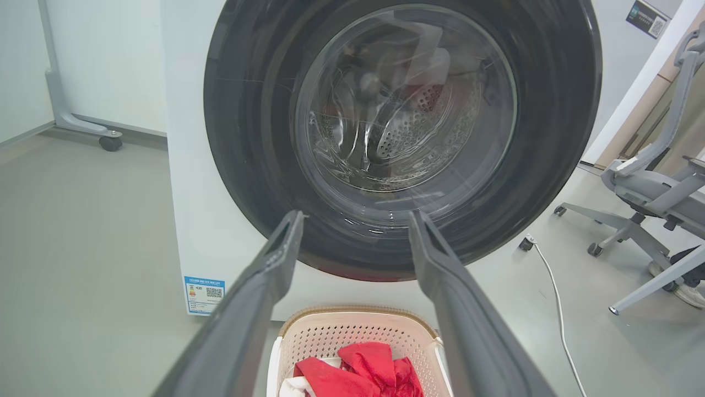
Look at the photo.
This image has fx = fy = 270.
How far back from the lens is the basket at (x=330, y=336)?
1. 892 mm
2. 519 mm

2

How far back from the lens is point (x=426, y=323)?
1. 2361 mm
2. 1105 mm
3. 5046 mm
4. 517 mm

4

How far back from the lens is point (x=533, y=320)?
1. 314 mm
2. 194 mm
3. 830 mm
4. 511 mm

3

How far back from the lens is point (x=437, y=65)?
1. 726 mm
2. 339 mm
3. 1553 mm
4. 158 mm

2

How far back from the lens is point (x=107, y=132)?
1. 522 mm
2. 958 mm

2

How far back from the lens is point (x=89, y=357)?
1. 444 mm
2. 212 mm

1

